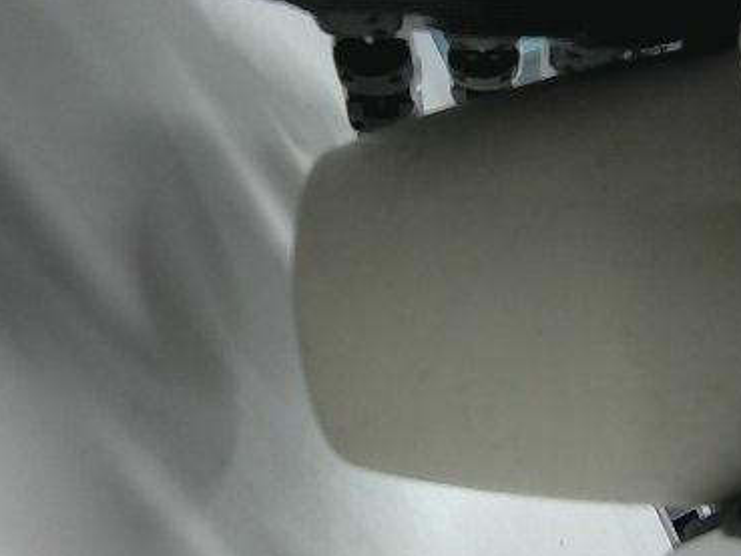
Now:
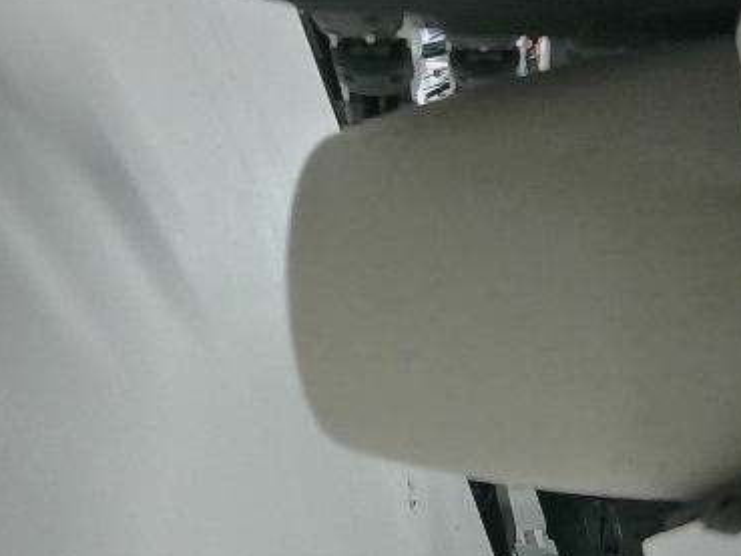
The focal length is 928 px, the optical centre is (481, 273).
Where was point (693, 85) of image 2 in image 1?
moved
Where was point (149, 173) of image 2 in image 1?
out of view
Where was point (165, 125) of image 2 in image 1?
out of view
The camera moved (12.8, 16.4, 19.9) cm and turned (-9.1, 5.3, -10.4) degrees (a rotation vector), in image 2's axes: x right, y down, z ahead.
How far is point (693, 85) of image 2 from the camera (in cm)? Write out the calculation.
In image 1: it moved, so can't triangulate
Estimated depth ≈ 10.7 cm
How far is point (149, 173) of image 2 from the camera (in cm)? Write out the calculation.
In image 1: out of view, so can't triangulate
Estimated depth ≈ 31.3 cm
